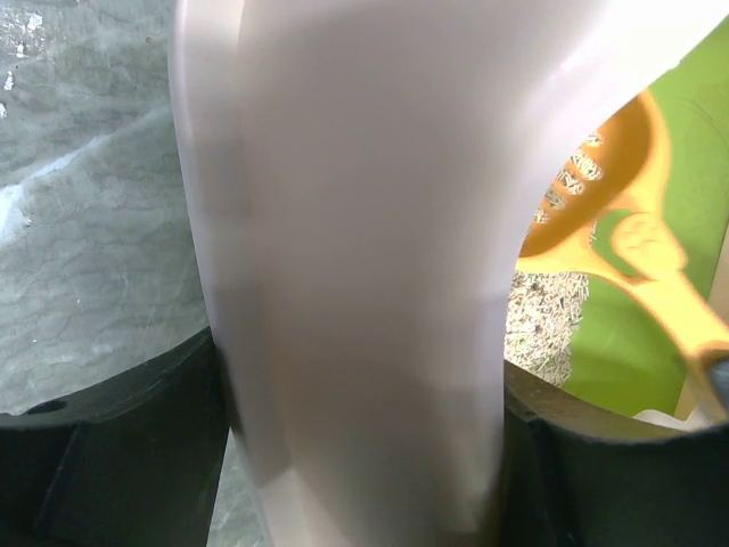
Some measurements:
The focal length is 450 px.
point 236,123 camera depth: 9.4 cm
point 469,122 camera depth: 6.4 cm
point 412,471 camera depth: 8.7 cm
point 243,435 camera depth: 11.5 cm
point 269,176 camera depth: 9.2 cm
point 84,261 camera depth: 16.4 cm
